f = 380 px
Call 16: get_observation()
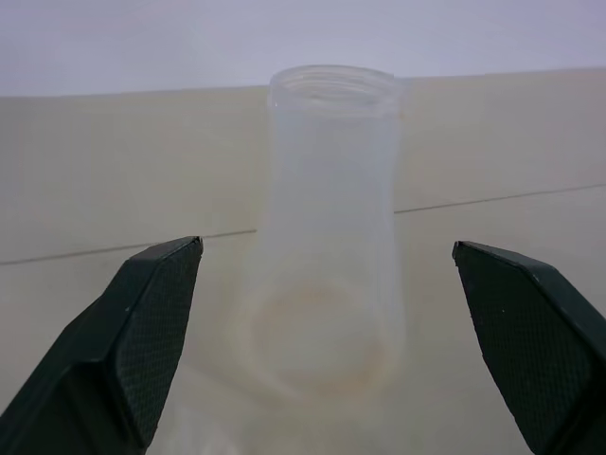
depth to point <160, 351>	70 mm
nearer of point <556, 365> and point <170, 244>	Point <556, 365>
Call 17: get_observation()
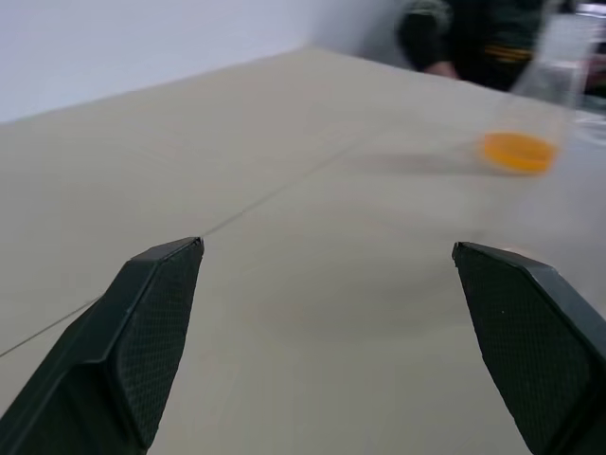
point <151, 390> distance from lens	68 mm
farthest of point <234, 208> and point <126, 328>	Point <234, 208>
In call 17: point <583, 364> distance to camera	58 mm
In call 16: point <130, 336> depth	60 mm
